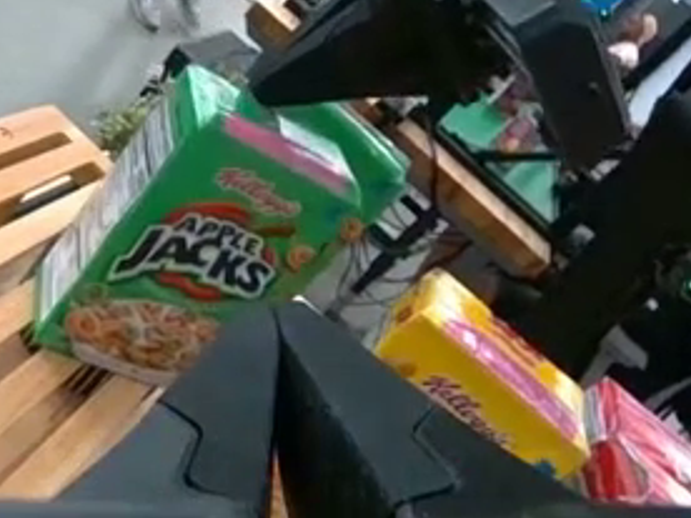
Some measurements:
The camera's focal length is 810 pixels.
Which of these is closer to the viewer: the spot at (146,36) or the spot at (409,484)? The spot at (409,484)
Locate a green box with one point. (246,106)
